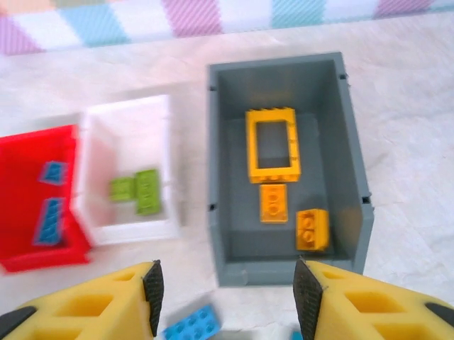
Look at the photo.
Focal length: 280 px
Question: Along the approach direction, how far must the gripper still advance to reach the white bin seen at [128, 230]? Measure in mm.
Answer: 212 millimetres

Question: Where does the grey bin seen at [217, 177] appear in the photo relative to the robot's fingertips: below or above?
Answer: Above

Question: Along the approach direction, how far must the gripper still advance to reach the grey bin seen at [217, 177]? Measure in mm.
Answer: 181 millimetres

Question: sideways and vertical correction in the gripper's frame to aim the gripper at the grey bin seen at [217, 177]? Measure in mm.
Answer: 9 millimetres left / 57 millimetres down

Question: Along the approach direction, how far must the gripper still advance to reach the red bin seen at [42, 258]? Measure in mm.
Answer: 196 millimetres

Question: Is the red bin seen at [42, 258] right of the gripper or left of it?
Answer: Left

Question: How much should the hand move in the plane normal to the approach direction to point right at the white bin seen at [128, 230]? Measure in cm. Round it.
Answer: 12 centimetres left / 15 centimetres down

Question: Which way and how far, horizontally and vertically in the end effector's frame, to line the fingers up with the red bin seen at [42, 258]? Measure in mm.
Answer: 232 millimetres left / 182 millimetres down

